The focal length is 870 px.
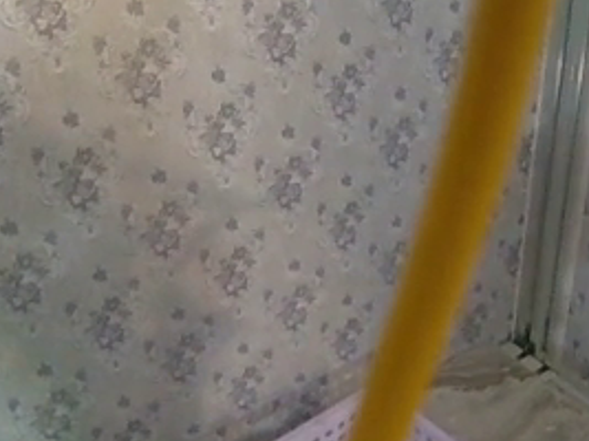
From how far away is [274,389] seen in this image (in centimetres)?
81.5

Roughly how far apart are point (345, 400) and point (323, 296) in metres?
0.10

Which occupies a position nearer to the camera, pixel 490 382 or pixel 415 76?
pixel 415 76

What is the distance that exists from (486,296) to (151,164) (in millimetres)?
465

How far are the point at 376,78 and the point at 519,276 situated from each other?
1.167 feet

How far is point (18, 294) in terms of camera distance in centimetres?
61.4

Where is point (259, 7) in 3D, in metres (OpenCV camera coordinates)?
(-0.026, -0.155, 0.629)

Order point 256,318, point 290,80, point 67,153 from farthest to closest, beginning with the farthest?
point 256,318, point 290,80, point 67,153

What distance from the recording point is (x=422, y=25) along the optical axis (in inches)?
28.77

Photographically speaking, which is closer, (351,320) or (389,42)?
(389,42)

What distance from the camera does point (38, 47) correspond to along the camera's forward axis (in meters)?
0.55

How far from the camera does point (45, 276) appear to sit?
2.036ft

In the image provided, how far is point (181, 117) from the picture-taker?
24.87 inches

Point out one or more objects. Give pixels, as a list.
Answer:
- yellow cable (459, 166)

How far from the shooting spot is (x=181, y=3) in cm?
59.2

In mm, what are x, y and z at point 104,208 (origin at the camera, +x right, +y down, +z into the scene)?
(-139, -9, 626)

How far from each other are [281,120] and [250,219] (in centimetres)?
8.6

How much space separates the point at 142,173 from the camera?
2.070 ft
